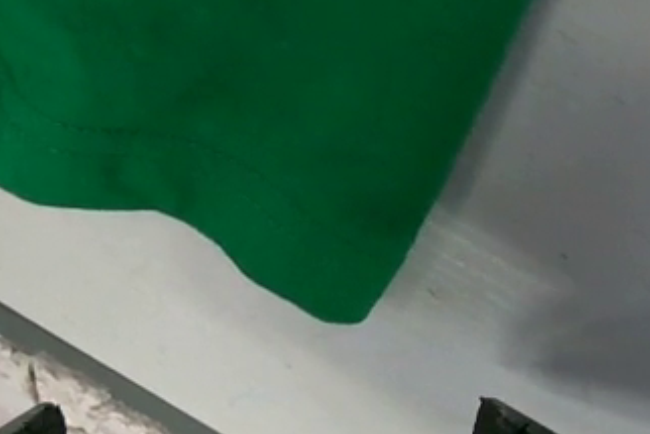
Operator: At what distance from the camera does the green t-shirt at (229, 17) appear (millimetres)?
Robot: ~116 millimetres
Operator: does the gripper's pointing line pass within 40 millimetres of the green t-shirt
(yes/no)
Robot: no
